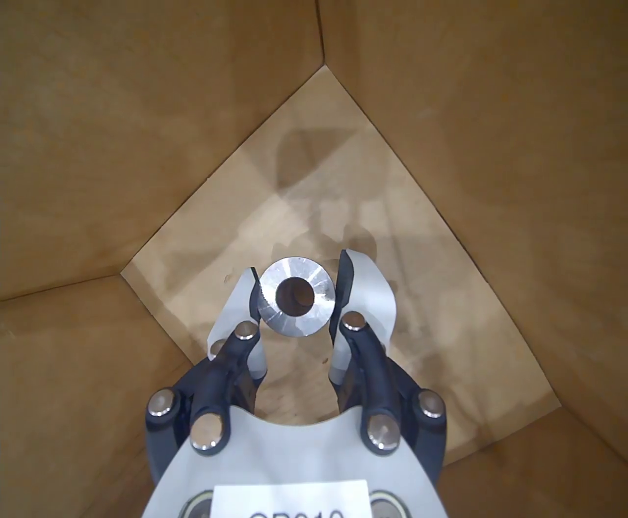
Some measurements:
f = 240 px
Given pixel (339, 246) and pixel (126, 149), the farther one from the lens is pixel (339, 246).
The distance from the camera to pixel (131, 416) is 15.0 centimetres.
The camera sees pixel (361, 422) at a depth of 6.1 centimetres.
Pixel (110, 407) has a depth from the camera of 14.2 centimetres.
The distance from the camera to pixel (401, 161) comes out to 14.8 centimetres.
